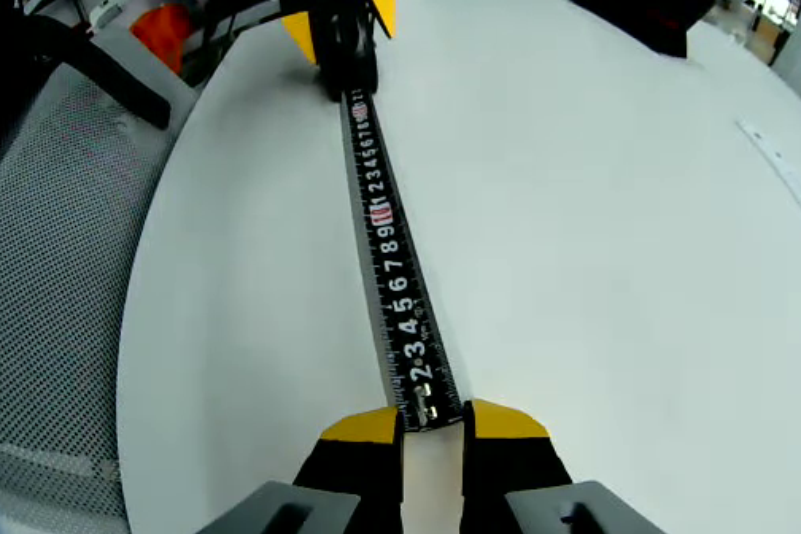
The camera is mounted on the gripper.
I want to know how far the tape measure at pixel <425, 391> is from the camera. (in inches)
4.6 in
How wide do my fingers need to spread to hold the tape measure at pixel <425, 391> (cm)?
2.7 cm
